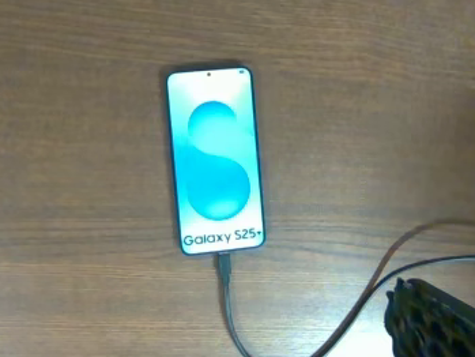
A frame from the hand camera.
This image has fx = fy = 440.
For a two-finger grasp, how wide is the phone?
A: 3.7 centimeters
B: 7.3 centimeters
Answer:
B
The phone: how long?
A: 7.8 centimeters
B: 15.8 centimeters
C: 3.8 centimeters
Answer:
B
